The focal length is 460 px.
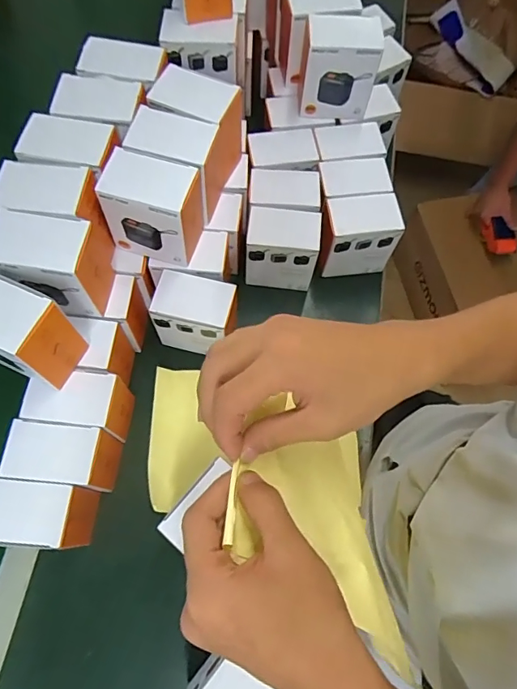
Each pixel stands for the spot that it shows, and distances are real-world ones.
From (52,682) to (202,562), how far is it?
464 millimetres

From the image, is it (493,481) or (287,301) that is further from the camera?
(287,301)

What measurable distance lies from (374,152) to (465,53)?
1086 mm

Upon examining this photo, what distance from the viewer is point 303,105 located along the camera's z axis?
2.192 ft

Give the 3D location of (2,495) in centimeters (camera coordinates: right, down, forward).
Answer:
(-27.1, 15.9, 48.8)

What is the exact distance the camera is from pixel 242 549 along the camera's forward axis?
0.890 ft

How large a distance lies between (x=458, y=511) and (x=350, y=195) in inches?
17.82

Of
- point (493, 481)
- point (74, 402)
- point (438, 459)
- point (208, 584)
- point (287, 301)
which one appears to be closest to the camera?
point (208, 584)

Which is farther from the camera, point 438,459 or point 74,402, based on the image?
point 74,402

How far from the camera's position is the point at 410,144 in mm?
1535

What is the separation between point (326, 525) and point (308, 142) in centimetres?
56.1

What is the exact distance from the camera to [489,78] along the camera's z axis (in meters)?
1.457

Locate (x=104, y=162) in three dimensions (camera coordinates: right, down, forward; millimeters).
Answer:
(-169, -200, 508)

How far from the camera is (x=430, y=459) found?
1.525 ft

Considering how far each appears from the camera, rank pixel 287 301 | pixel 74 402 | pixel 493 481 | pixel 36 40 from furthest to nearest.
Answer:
pixel 36 40, pixel 287 301, pixel 74 402, pixel 493 481

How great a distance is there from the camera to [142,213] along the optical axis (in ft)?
1.672

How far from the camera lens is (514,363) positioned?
0.331 meters

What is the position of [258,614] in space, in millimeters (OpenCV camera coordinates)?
(0, 131, 223)

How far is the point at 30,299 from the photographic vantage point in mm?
444

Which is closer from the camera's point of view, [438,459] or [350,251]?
[438,459]

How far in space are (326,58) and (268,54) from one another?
215 mm

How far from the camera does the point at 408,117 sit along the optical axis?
4.844ft

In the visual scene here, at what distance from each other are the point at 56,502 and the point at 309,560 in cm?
34.8
